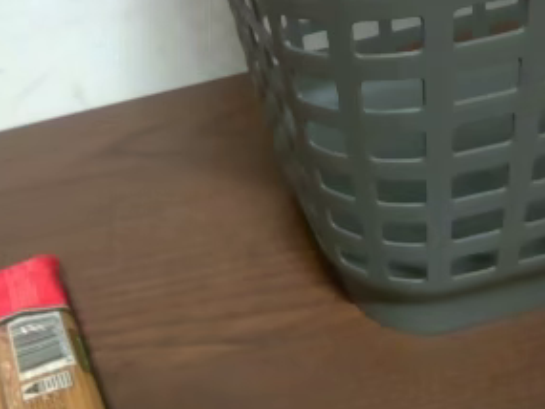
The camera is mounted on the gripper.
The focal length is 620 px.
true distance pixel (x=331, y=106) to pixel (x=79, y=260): 0.230m
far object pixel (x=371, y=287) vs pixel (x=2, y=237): pixel (x=2, y=237)
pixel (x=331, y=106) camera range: 0.259m
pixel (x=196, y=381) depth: 0.315m
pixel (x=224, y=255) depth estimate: 0.394m
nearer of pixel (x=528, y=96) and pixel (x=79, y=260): pixel (x=528, y=96)
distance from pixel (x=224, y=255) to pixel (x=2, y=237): 0.176m
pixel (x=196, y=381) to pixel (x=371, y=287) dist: 0.099m
